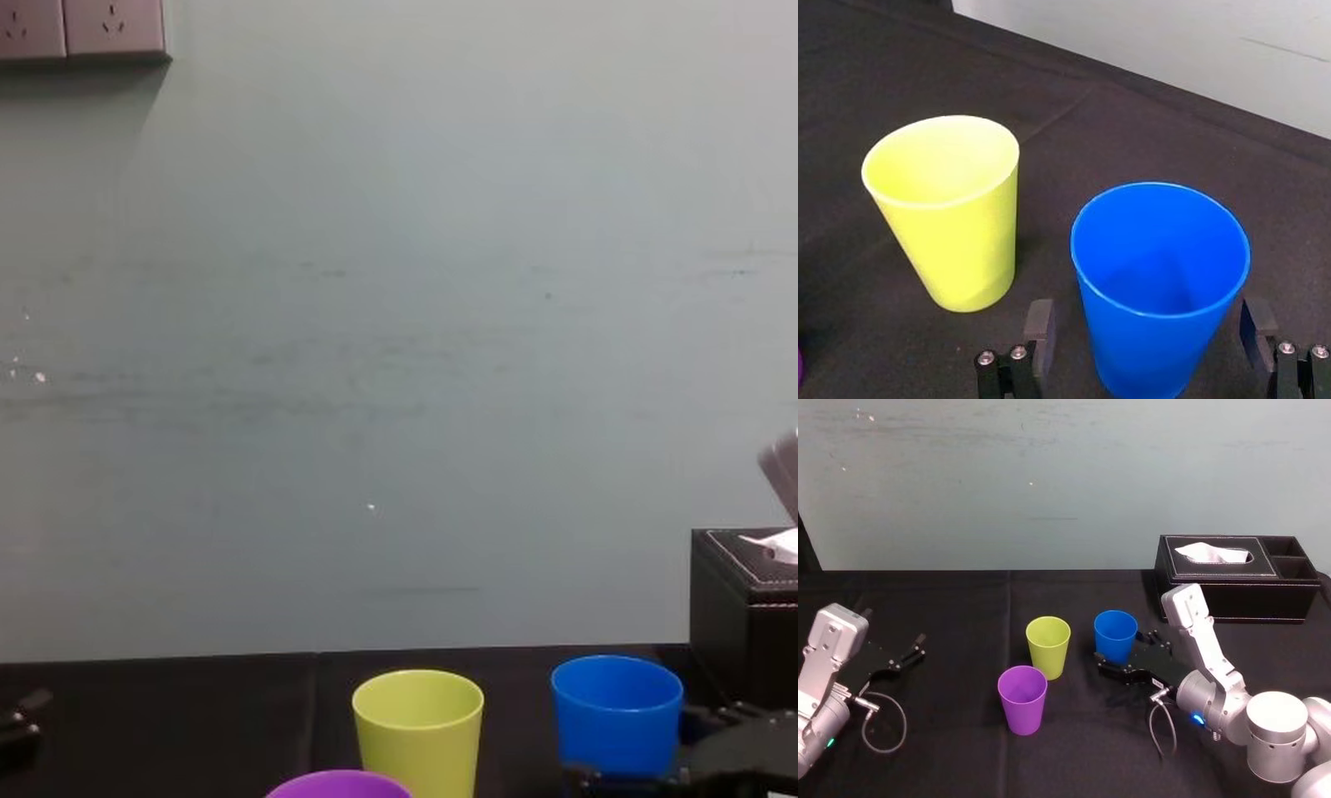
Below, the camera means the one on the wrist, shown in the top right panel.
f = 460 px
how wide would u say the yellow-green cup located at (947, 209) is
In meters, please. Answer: 0.055 m.
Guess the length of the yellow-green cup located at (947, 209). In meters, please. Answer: 0.092 m.
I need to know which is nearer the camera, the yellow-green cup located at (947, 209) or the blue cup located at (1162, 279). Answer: The yellow-green cup.
